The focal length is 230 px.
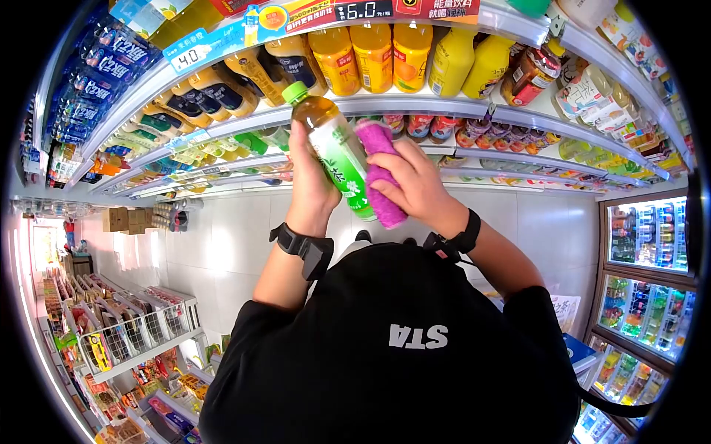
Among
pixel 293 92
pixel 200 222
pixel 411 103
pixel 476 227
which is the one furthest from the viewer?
pixel 200 222

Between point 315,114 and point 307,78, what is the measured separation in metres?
0.160

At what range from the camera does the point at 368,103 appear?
0.423 m

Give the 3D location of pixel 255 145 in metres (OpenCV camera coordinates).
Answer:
(-0.319, -0.249, 0.639)

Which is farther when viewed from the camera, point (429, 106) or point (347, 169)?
point (429, 106)

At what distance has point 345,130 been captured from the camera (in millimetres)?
261

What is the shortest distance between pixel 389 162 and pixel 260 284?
0.281 metres

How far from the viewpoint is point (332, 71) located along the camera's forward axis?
0.313m

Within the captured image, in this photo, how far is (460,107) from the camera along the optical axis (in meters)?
0.419

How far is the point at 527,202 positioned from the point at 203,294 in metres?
2.663

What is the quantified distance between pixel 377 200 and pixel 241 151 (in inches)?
24.07

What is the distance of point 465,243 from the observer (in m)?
0.310

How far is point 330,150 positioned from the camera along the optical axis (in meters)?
0.263

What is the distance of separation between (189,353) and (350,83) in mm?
2195

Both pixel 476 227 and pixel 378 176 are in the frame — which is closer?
pixel 378 176

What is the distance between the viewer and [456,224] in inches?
12.21

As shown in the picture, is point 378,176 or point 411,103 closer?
point 378,176

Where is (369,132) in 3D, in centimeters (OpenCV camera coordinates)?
(1.6, -11.0, 25.8)

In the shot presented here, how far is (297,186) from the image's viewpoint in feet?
0.924

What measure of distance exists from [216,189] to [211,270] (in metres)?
0.687

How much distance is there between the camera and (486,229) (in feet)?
1.047

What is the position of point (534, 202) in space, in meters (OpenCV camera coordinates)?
(1.194, -0.144, 1.178)

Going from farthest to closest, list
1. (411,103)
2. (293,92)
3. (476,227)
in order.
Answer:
(411,103), (476,227), (293,92)
